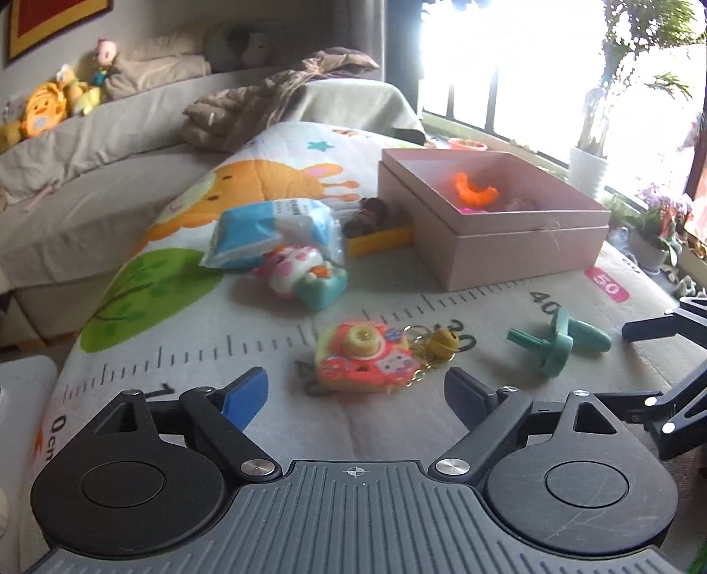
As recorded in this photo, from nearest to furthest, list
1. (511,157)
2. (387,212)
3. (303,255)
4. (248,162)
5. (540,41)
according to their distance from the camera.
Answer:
(303,255) < (387,212) < (511,157) < (248,162) < (540,41)

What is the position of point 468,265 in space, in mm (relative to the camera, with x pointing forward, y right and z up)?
(249, 89, 22)

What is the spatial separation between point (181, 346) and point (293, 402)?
0.301 ft

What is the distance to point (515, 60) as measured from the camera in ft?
6.742

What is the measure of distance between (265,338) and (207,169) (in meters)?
0.744

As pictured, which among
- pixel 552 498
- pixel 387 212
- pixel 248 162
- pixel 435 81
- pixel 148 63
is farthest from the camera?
pixel 435 81

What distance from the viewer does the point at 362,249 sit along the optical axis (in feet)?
0.993

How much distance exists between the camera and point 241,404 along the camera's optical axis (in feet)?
0.373

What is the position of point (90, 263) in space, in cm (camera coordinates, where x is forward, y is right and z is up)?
(70.8, -73.5, 8.1)

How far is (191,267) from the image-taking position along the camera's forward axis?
0.921 ft

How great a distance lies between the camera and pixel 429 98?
340.5 cm

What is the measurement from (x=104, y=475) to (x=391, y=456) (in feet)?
0.457

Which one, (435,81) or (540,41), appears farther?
(435,81)

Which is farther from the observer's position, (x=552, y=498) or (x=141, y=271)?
(x=141, y=271)

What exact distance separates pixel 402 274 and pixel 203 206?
27.0cm

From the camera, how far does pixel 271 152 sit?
1.638ft

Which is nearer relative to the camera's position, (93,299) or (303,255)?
(303,255)

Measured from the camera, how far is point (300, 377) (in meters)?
0.197

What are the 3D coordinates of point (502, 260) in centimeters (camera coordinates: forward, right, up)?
(25.5, 12.3, 2.7)

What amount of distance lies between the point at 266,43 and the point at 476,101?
2418mm

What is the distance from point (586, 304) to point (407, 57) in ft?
4.332

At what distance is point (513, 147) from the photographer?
7.909 ft

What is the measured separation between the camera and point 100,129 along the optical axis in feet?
3.103
